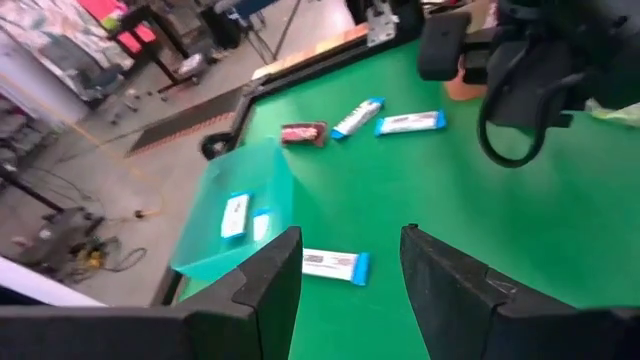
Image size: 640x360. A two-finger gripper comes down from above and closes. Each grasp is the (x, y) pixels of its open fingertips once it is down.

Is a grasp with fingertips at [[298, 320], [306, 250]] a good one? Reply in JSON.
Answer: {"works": false, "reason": "slips"}

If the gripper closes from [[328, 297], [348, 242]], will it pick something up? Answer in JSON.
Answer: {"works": true}

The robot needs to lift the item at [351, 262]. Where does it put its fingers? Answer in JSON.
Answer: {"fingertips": [[330, 291], [342, 247]]}

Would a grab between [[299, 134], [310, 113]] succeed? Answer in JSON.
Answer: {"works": false, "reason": "finger_hits_object"}

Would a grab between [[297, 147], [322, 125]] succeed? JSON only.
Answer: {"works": true}

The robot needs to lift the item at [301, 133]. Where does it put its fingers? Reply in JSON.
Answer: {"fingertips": [[303, 150], [331, 122]]}

